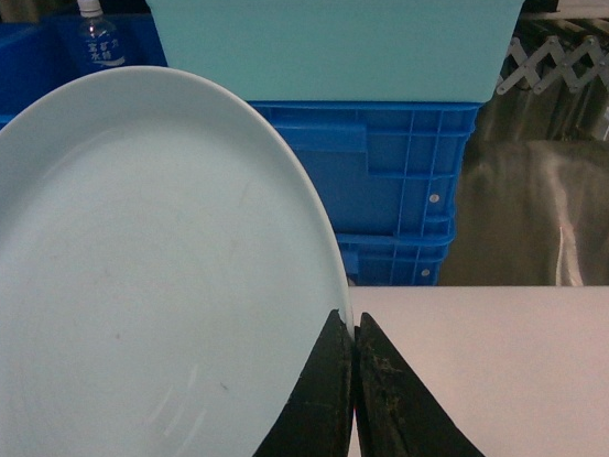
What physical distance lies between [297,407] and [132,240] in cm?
9.6

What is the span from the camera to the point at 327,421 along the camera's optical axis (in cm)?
6.8

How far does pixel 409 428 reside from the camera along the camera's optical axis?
67mm

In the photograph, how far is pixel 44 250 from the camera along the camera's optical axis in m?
0.159

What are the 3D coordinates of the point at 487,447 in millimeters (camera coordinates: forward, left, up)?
(364, -151, -181)

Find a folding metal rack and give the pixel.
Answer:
[576, 61]

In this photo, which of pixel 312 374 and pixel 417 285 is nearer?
pixel 312 374

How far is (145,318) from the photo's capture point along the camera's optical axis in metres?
0.136

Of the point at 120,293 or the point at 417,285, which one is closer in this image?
the point at 120,293

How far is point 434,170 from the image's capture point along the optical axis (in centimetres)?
44.6

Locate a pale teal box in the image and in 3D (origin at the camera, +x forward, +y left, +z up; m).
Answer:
(334, 22), at (0.366, -0.024, 0.172)

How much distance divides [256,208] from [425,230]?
0.394m

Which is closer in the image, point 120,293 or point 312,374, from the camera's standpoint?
point 312,374

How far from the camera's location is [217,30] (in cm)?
38.0

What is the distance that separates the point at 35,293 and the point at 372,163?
345 mm

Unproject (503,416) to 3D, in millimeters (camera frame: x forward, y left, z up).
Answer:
(384, -174, -165)

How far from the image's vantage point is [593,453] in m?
0.356

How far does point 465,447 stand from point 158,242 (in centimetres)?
10.7

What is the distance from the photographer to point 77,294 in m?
0.149

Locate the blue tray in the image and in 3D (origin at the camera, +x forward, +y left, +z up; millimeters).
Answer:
[411, 154], at (438, -106, 73)
